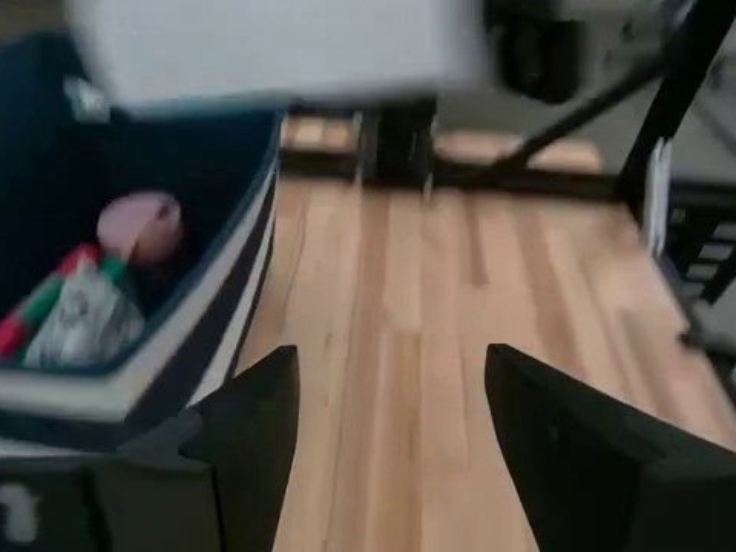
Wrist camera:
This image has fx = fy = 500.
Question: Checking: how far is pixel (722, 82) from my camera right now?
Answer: It's roughly 3569 mm from the lens.

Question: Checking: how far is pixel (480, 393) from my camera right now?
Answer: It's roughly 524 mm from the lens.

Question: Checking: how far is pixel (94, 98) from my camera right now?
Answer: It's roughly 519 mm from the lens.

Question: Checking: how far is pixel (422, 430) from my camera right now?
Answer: It's roughly 486 mm from the lens.

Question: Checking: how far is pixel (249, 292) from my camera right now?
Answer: It's roughly 449 mm from the lens.

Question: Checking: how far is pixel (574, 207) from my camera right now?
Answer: It's roughly 813 mm from the lens.

